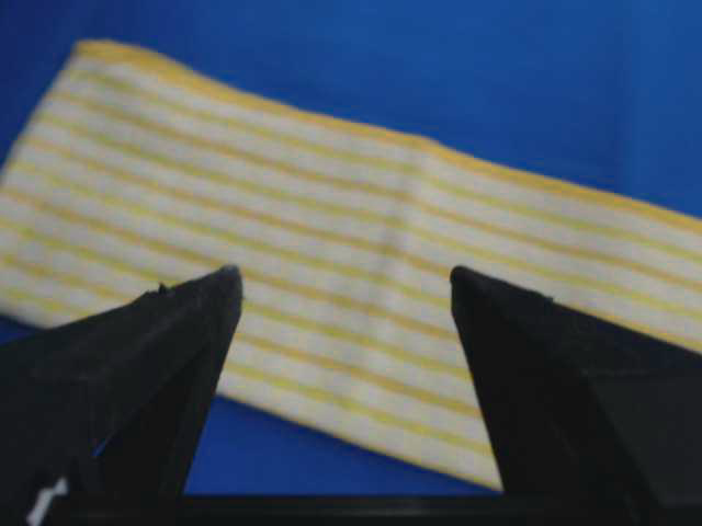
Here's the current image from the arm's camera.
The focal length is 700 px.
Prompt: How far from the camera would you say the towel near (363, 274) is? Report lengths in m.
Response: 0.288

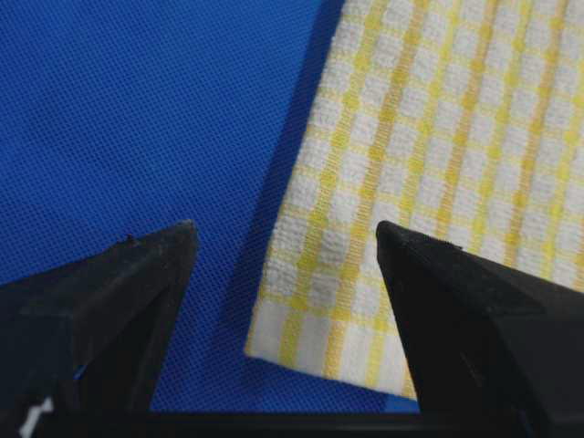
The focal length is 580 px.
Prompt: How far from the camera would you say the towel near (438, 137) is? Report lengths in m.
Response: 0.182

